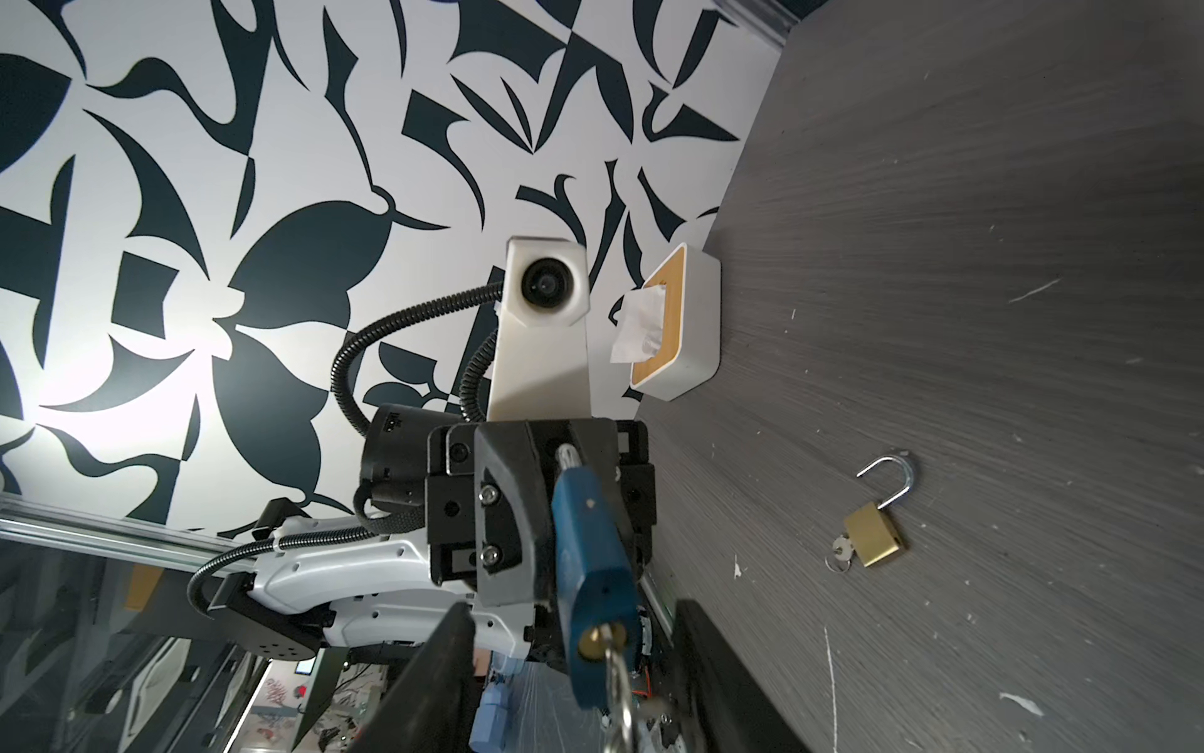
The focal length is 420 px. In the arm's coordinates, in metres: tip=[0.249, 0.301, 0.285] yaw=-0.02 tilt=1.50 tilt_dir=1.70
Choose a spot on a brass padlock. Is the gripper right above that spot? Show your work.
Brass padlock: at (875, 539)
Going straight down, the gripper lands at: (570, 622)
Offset right in the image ≈ -0.046 m, ignoring height (the point only appears right of the landing spot because of the viewpoint)
Offset up in the image ≈ 0.123 m
Image right, in the arm's axes = (cos(yaw), sin(yaw)) = (cos(-0.02), sin(-0.02)) = (1.000, -0.020)
Image up, in the arm's axes = (-sin(yaw), cos(yaw)) = (0.020, 1.000)
Move = offset right * image right + offset up * image up = -0.046 * (1.000, -0.020) + 0.123 * (0.020, 1.000) = (-0.044, 0.124) m
Target = tip + move = (0.249, 0.301) + (-0.044, 0.124) = (0.205, 0.425) m
Distance to move = sqrt((-0.044)^2 + 0.124^2) = 0.132 m
Lined up (within 0.02 m)? 0.132 >= 0.02, so no
